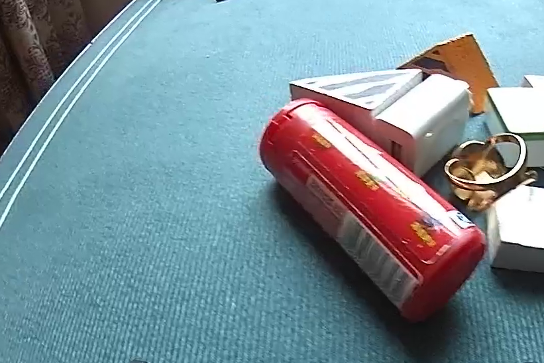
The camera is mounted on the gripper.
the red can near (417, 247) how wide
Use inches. 1.2 inches or so.
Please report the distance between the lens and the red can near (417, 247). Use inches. I'd say 4.4 inches.
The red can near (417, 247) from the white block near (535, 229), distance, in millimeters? Just about 49 millimeters.
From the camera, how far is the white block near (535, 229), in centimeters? Roughly 12.8 centimeters.
